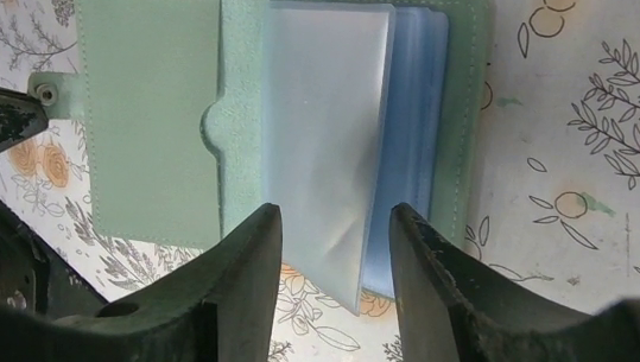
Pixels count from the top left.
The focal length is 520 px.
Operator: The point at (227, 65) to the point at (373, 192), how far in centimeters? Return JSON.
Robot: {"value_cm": 7.5}
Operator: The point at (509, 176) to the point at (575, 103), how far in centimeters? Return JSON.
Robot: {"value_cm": 2.8}
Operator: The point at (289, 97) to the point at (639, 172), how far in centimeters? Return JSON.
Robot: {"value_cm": 10.3}
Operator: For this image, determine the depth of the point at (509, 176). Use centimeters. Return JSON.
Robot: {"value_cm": 15.3}
